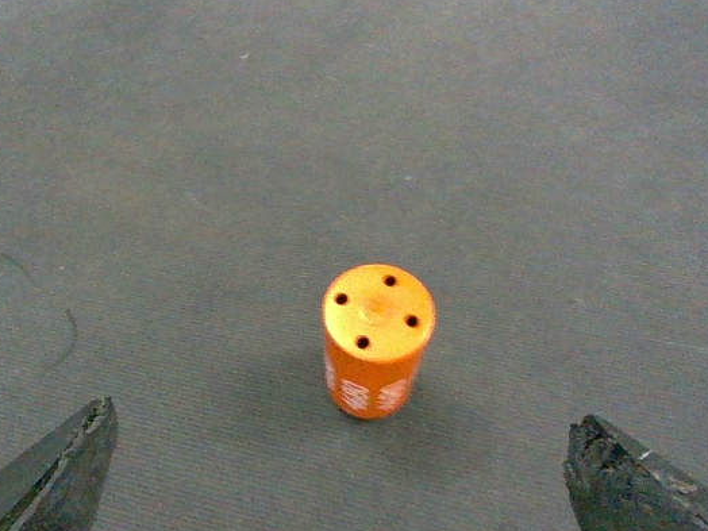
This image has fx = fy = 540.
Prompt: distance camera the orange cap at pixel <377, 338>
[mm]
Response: Approx. 210 mm

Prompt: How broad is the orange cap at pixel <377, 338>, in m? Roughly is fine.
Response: Approx. 0.04 m

